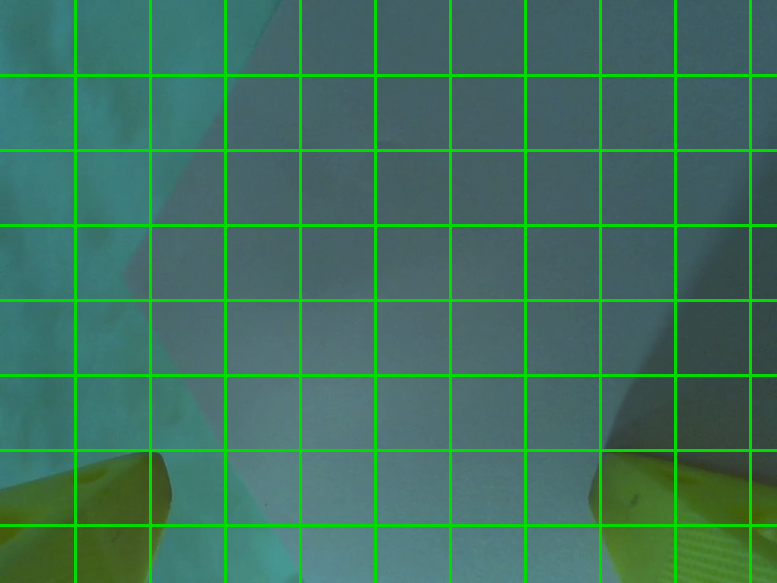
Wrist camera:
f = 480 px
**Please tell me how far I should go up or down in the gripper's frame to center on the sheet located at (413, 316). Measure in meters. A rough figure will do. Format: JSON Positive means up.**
{"up_m": 0.02}

